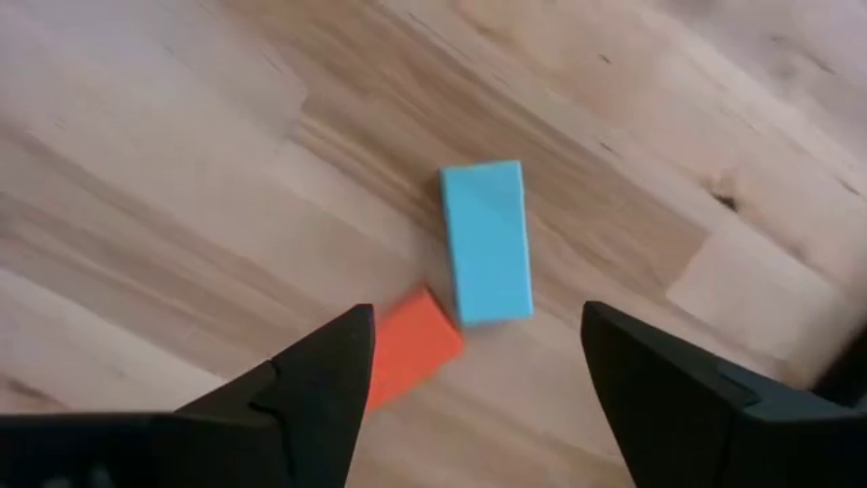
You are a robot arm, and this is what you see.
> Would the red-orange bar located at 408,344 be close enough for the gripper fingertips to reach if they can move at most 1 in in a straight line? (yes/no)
No.
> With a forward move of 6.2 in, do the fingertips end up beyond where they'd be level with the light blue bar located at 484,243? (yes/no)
Yes.
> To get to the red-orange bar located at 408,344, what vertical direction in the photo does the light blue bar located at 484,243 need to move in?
Down.
